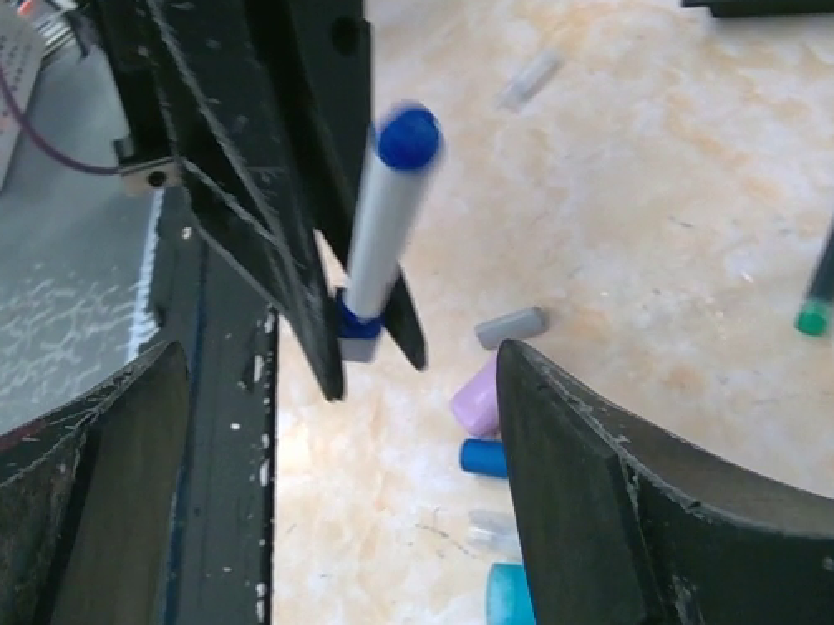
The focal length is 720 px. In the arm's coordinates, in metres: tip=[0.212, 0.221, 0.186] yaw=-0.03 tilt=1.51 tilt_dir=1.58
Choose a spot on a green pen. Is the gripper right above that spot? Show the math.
Green pen: pixel (818, 310)
Going straight down, the gripper lands at: (602, 546)
Error right in the picture ≈ 0.096 m
Error up in the picture ≈ 0.067 m
Picture right, in the arm's axes = (cos(yaw), sin(yaw)) = (cos(-0.03), sin(-0.03)) = (1.000, -0.030)
Picture up, in the arm's axes = (-sin(yaw), cos(yaw)) = (0.030, 1.000)
Move = error right × picture right + error up × picture up = 0.096 × (1.000, -0.030) + 0.067 × (0.030, 1.000) = (0.098, 0.064) m
New position = tip + move = (0.212, 0.221) + (0.098, 0.064) = (0.310, 0.285) m
Distance to move = √(0.098² + 0.064²) = 0.117 m
Lined up (within 0.02 m)? 0.117 ≥ 0.02, so no
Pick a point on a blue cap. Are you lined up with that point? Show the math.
Blue cap: pixel (407, 138)
Going straight down, the gripper lands at: (602, 546)
Error right in the picture ≈ 0.043 m (measured parallel to the ground, though from here the point appears left of the landing spot)
Error up in the picture ≈ -0.004 m
Picture right, in the arm's axes = (cos(yaw), sin(yaw)) = (cos(-0.03), sin(-0.03)) = (1.000, -0.030)
Picture up, in the arm's axes = (-sin(yaw), cos(yaw)) = (0.030, 1.000)
Move = error right × picture right + error up × picture up = 0.043 × (1.000, -0.030) + (-0.004) × (0.030, 1.000) = (0.043, -0.005) m
New position = tip + move = (0.212, 0.221) + (0.043, -0.005) = (0.255, 0.216) m
Distance to move = √(0.043² + (-0.005)²) = 0.043 m
Lined up (within 0.02 m)? 0.043 ≥ 0.02, so no
